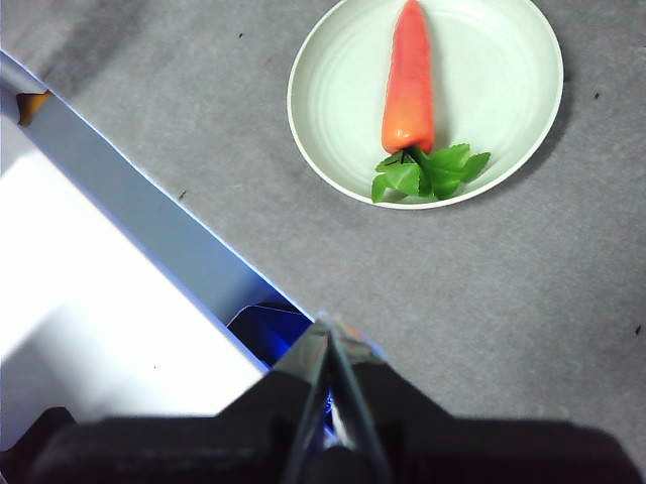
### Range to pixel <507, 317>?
0.30 m

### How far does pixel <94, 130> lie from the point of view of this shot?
0.43 m

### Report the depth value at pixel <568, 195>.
0.31 m

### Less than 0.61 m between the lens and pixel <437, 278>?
Yep

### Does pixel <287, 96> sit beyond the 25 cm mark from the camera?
Yep

